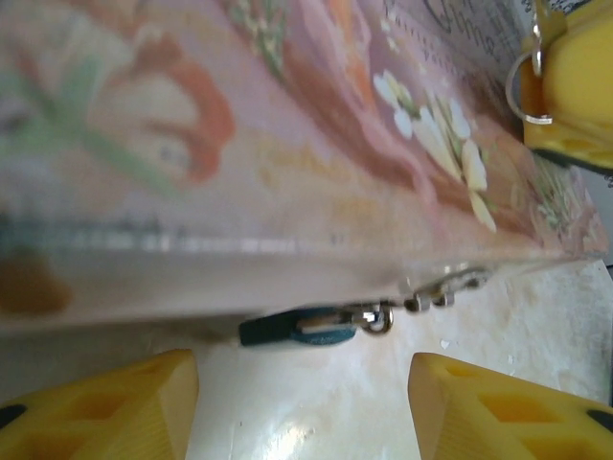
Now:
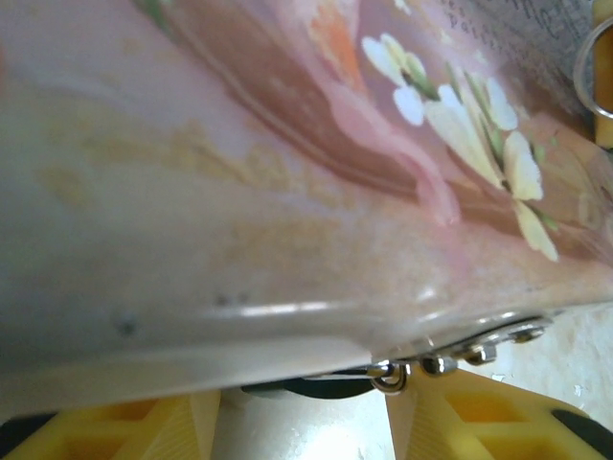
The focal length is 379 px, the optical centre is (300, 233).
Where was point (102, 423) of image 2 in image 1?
on the gripper
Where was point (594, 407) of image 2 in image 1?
[522, 374]
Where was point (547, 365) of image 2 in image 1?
[486, 337]
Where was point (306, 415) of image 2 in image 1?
[290, 358]
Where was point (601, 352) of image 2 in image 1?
[530, 330]
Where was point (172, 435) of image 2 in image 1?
on the gripper
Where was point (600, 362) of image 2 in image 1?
[529, 338]
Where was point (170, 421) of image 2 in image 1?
on the gripper
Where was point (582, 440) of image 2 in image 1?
on the gripper
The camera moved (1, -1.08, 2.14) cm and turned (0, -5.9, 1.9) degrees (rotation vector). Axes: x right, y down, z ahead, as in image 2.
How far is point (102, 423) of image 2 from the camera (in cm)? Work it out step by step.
Match in image 1: it moves with the camera, so can't triangulate
Depth ≈ 5.9 cm
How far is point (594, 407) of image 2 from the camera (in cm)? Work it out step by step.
Match in image 1: (522, 374)
Lens distortion: small
Corrected for the turn = (522, 374) rotated by (0, 5.9, -1.9) degrees = (583, 375)
Disparity in y = 375 − 407 = -32 px
Pixels from centre = 375 − 233 = 142 px
Depth = (focal length × move down − pixels from centre × move ahead) / disparity = (379 × (-1.08) − 142 × 2.14) / (-32) = (-409.32 − 303.88) / (-32) = -713.2 / (-32) = 22.3 cm
